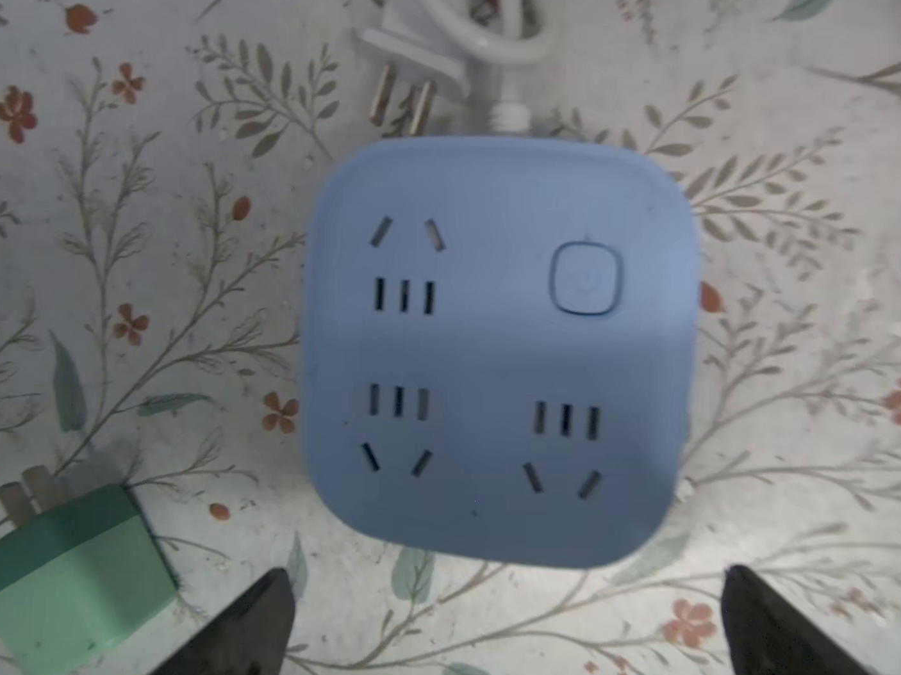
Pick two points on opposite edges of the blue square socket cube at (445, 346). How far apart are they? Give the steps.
Physical size ≈ 9.8 cm
Endpoints: (302, 337), (693, 363)
Apparent size = √((693 − 302)² + (363 − 337)²) = 392 px
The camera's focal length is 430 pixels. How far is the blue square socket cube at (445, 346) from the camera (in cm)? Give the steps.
Distance from the camera = focal length × physical size / apparent size = 430 × 9.8 / 392 = 10.8 cm
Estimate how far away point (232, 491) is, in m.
0.152
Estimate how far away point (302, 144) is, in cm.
13.9
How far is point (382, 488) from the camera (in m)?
0.113
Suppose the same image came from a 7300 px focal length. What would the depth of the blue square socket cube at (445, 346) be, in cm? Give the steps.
Distance from the camera = focal length × physical size / apparent size = 7300 × 9.8 / 392 = 182.5 cm
